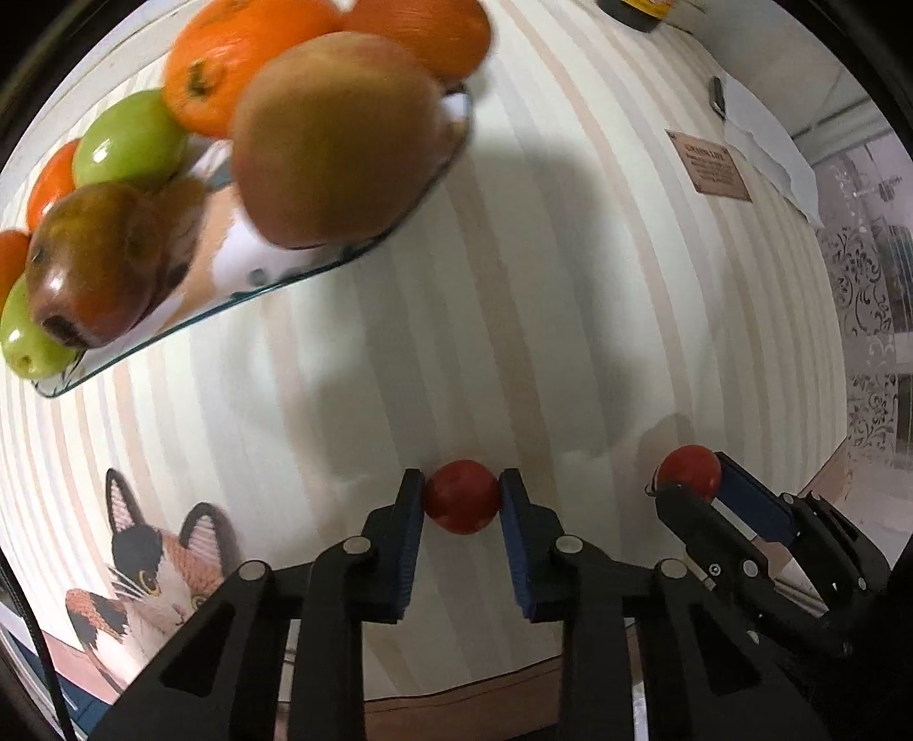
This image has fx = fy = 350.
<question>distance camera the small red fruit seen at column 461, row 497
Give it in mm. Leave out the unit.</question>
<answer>111</answer>
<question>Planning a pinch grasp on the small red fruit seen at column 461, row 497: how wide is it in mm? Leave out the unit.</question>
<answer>25</answer>
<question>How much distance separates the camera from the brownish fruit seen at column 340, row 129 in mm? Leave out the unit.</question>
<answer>56</answer>
